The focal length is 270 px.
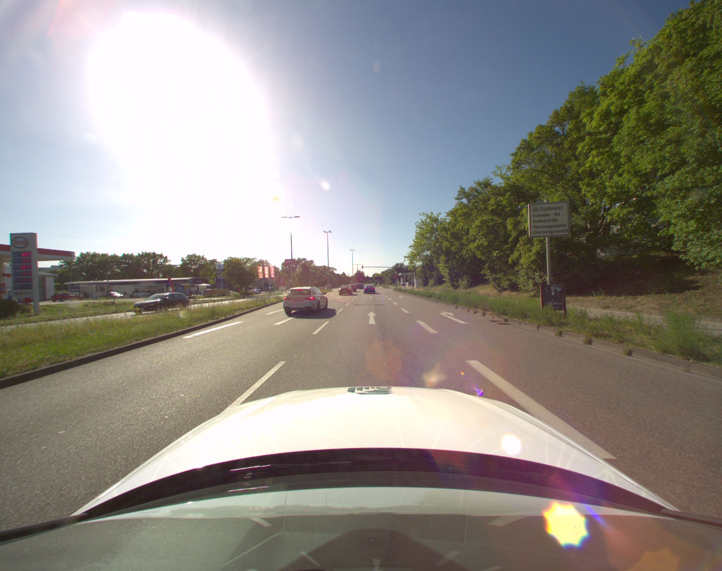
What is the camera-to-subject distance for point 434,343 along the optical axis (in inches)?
270

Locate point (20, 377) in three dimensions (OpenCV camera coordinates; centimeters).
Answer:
(-564, 150, 441)

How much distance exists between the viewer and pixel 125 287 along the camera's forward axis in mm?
58073

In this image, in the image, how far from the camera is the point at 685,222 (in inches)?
333

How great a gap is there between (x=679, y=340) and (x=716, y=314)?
530 centimetres

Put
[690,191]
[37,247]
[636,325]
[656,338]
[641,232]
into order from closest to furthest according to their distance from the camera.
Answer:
[656,338] < [636,325] < [690,191] < [641,232] < [37,247]

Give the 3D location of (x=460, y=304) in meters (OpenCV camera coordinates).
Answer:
(5.74, 1.22, 16.41)

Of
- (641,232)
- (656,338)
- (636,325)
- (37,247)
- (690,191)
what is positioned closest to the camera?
(656,338)

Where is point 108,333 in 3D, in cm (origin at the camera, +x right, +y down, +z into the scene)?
(-669, 128, 701)

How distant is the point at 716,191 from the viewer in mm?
6972

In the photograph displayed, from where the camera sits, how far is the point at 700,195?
842cm

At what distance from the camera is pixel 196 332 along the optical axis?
8.93 meters

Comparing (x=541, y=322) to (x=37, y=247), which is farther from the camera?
(x=37, y=247)

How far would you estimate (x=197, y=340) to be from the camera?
7590 millimetres

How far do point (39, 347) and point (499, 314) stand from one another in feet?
44.9

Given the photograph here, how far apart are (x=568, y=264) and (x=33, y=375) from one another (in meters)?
18.9

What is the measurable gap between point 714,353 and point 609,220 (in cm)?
1246

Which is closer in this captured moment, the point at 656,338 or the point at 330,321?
the point at 656,338

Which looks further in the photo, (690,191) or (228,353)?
(690,191)

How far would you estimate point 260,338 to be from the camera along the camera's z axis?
7.72 m

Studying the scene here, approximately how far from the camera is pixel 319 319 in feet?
38.7

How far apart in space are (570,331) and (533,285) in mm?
9975

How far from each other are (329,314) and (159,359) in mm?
8831
